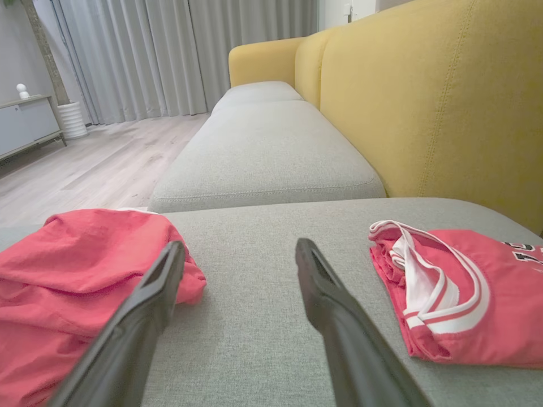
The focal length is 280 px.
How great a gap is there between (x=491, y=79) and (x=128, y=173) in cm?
184.3

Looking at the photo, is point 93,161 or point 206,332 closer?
point 206,332

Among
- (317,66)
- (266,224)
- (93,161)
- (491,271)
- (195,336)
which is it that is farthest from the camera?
(93,161)

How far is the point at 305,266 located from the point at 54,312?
20.4 centimetres

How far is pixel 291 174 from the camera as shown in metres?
0.65

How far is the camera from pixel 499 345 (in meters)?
0.21

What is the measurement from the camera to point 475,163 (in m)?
0.55

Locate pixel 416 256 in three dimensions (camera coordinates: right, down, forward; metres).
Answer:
(0.135, 0.051, 0.276)

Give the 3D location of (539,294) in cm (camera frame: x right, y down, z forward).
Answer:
(22.4, 7.6, 24.6)

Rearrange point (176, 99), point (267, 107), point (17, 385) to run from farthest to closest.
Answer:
point (176, 99), point (267, 107), point (17, 385)

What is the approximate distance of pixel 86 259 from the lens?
0.753 ft

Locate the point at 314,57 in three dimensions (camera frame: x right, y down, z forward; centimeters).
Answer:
(23.3, -80.1, 163.8)

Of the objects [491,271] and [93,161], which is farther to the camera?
[93,161]

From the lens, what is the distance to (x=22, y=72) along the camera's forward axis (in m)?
2.46

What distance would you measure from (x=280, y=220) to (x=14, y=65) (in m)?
3.40

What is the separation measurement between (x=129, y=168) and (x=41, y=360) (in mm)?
1911

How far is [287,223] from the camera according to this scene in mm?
412

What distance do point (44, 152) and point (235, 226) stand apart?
305.7 cm

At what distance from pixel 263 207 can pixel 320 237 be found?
0.455ft

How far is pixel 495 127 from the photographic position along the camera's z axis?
1.711 feet

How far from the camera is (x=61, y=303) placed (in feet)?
0.63

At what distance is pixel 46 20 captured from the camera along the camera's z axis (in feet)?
9.28

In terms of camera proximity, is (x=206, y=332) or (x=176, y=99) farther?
(x=176, y=99)
